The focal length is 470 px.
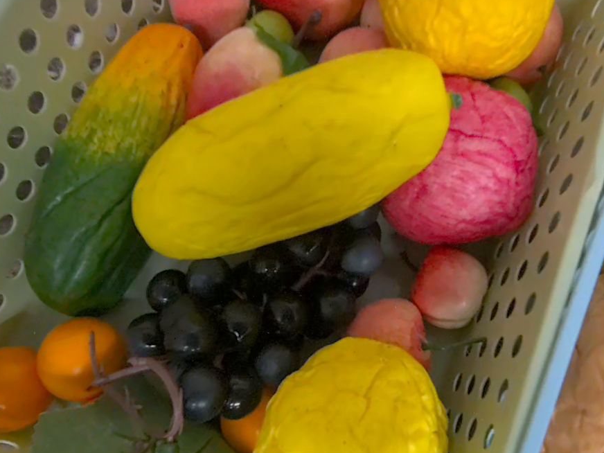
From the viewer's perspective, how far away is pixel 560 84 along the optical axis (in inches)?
8.23

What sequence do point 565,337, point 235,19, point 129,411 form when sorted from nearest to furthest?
1. point 565,337
2. point 129,411
3. point 235,19

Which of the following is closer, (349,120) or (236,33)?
(349,120)

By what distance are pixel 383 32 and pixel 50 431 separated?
202 mm

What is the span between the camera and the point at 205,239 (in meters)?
0.17

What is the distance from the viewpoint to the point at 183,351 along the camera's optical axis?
0.544 ft

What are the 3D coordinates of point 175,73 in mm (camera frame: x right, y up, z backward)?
(-52, 60, -211)

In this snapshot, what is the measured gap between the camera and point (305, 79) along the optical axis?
0.16 metres

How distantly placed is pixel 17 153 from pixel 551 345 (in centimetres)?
20.7

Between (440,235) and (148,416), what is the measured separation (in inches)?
5.32

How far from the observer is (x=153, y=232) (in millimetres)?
176

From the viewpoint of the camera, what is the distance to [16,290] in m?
0.22

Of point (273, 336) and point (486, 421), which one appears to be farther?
point (273, 336)

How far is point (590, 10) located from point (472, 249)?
0.12 m

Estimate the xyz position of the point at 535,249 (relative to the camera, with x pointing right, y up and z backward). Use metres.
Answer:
(0.088, -0.008, -0.165)

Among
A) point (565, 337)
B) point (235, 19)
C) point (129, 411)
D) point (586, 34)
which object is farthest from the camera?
point (235, 19)

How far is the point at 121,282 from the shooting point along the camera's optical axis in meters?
0.22

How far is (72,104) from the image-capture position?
0.714ft

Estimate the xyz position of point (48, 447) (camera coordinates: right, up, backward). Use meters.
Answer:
(-0.084, -0.070, -0.164)

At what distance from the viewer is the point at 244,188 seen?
15.4cm

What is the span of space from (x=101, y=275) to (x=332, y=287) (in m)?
0.09

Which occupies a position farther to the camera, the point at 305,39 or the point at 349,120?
the point at 305,39

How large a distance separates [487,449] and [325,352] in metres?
0.06
